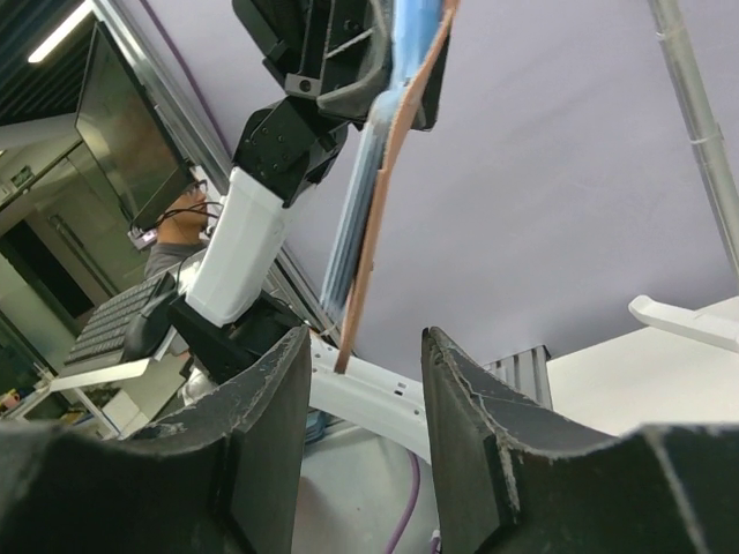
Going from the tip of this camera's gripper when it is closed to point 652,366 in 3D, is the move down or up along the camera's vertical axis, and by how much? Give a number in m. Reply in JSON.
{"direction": "down", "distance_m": 0.093}

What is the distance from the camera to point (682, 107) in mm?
457

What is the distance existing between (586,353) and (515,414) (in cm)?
68.5

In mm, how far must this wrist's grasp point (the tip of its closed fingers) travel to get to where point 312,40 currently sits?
178

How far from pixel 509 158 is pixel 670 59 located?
0.242m

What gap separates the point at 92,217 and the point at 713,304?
5314 mm

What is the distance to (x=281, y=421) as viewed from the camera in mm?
96

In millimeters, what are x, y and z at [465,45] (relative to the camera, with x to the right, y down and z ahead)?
(120, -287, 617)

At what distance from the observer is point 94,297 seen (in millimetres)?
4953

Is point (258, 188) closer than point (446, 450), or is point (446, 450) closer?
point (446, 450)

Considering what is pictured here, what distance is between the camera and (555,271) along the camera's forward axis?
71.9 centimetres

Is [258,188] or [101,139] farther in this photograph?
[101,139]

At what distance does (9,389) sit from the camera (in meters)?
4.634

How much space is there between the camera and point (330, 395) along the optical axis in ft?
1.613

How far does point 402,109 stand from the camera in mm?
129

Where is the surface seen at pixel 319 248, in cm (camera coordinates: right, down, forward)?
(-8.0, -4.5, 79.3)

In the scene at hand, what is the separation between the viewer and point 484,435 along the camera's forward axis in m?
0.071

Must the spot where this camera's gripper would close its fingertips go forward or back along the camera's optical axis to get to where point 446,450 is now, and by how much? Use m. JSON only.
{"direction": "back", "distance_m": 0.050}

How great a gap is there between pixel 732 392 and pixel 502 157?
0.377 metres

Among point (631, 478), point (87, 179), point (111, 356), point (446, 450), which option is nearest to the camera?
point (631, 478)

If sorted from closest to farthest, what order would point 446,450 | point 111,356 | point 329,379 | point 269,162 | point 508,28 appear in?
point 446,450 < point 269,162 < point 329,379 < point 508,28 < point 111,356

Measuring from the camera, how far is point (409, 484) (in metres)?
0.670

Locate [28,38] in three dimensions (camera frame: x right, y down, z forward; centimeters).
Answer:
(-225.0, -157.3, 327.1)

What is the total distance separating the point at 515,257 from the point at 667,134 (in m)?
0.243

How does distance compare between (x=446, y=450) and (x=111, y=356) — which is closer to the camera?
(x=446, y=450)

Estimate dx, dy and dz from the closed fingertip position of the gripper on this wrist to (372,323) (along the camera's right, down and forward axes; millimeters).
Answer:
(6, 60, 682)

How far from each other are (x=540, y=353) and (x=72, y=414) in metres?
4.796
